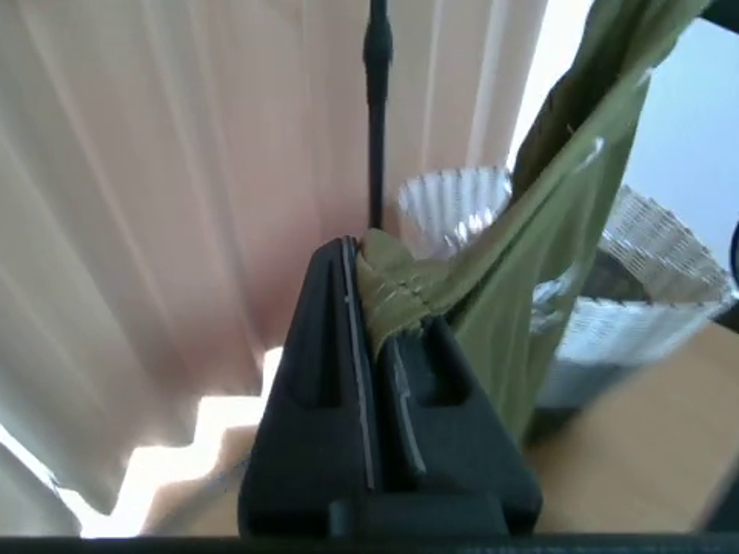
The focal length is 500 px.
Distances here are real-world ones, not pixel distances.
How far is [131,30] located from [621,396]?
1167 mm

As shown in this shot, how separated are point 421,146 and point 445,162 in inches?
5.27

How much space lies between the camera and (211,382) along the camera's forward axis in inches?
40.12

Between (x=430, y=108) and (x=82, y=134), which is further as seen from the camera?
(x=430, y=108)

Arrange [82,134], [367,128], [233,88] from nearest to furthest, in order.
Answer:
[82,134], [233,88], [367,128]

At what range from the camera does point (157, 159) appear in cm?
65.0

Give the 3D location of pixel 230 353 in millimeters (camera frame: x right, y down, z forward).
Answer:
(-281, 154, 989)

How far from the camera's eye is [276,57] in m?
0.73

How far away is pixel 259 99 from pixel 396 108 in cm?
34.6

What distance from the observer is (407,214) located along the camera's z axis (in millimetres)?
926

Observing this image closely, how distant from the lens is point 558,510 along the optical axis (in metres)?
0.98

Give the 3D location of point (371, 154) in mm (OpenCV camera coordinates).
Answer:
(2, -162, 665)

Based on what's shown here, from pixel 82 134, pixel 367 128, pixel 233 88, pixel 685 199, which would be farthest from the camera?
pixel 685 199

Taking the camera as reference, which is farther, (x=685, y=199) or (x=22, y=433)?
(x=685, y=199)

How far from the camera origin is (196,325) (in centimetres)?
89.1

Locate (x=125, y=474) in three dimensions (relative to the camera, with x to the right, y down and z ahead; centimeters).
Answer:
(-48.9, 39.8, 95.9)

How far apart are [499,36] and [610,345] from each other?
2.396 ft

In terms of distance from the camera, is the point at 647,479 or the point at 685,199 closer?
the point at 647,479

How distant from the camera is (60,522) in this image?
2.751 feet

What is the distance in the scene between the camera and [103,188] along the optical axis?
654 millimetres

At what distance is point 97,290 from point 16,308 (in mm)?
109

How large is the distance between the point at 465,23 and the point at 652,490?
98.8cm

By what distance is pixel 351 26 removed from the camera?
0.80m
